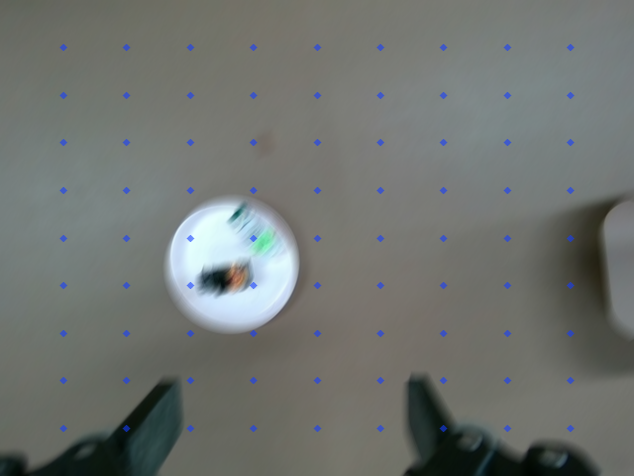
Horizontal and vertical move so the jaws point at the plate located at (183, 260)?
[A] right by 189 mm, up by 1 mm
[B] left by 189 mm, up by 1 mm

[B]

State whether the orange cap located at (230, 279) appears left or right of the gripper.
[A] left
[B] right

[A]

